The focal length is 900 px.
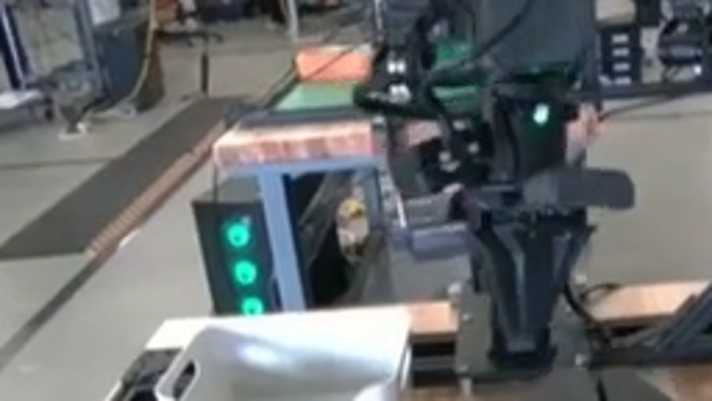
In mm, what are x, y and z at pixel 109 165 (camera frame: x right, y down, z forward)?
(-1237, -169, 4992)

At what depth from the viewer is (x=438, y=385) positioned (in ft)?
2.750

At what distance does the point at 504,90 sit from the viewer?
0.556 meters

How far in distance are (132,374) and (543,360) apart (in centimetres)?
40.1

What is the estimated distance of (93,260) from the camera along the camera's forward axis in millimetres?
3793

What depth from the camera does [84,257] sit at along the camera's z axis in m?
3.830

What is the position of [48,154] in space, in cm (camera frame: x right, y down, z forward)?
(-165.6, -24.1, 539.6)

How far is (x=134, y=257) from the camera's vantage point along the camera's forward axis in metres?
3.759

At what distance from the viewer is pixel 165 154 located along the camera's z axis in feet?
16.525

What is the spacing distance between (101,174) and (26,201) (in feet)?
1.332

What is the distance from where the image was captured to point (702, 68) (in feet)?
6.030

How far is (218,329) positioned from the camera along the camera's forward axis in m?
0.861

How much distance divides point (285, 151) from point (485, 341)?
106.9 cm

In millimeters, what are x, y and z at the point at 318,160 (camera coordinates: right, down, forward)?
(-66, -78, 1858)

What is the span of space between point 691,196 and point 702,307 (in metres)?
2.777

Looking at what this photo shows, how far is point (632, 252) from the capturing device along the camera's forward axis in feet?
9.777
